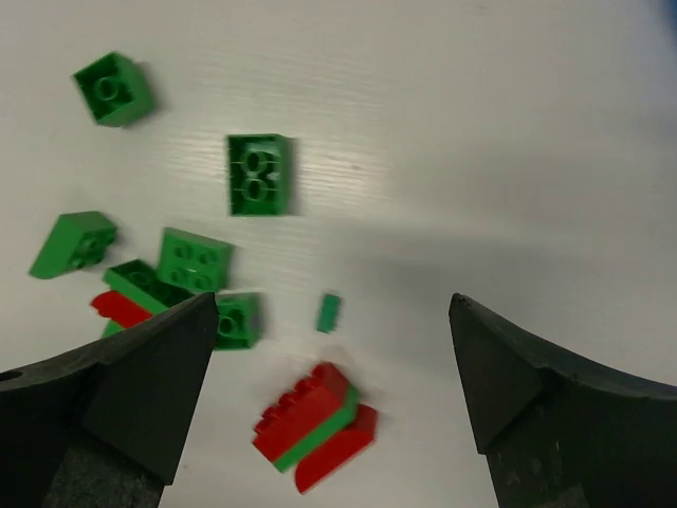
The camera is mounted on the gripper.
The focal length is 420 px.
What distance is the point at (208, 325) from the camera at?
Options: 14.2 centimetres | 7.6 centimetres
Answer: 14.2 centimetres
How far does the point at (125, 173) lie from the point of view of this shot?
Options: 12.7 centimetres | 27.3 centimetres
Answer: 27.3 centimetres
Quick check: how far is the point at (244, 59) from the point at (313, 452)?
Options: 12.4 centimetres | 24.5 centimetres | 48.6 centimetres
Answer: 24.5 centimetres
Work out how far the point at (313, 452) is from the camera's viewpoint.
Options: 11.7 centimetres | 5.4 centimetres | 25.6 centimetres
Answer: 25.6 centimetres
